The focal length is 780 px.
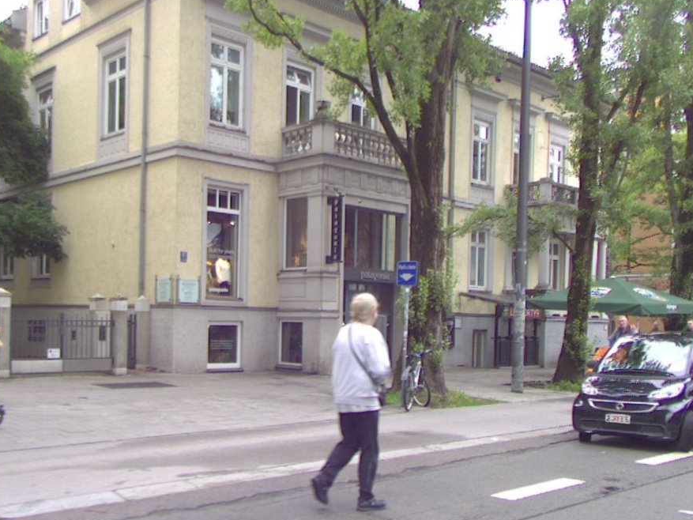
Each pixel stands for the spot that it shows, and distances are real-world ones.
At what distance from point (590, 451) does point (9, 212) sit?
17.6m

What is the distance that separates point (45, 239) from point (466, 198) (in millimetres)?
14469

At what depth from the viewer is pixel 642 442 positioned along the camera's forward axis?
37.3 feet

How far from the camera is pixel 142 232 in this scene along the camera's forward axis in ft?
65.6

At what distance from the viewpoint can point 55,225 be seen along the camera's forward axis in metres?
22.0

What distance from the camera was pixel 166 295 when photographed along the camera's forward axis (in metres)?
19.3

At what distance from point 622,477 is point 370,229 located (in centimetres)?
1668

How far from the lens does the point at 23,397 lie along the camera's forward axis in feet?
41.0

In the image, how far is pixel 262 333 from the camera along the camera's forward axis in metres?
21.1

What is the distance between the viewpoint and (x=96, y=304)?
724 inches

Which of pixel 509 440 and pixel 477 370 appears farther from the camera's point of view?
pixel 477 370

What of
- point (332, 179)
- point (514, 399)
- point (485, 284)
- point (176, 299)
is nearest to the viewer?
point (514, 399)

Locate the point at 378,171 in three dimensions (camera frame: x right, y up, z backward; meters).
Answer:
(0.78, 2.30, -22.30)

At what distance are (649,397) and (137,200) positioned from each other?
13805 millimetres

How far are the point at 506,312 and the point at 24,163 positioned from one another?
16371 mm

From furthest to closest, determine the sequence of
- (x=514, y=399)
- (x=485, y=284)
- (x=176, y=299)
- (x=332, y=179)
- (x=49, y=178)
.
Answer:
(x=485, y=284), (x=49, y=178), (x=332, y=179), (x=176, y=299), (x=514, y=399)

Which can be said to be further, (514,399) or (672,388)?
(514,399)

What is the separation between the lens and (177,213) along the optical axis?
19284 mm

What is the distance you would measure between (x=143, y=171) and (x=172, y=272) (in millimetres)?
2825

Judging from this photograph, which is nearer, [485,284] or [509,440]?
[509,440]

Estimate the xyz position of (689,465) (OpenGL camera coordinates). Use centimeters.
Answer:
(389, -229, -960)

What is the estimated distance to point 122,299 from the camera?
17.8 metres

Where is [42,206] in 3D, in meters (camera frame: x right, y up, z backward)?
(-8.57, 1.49, -21.31)
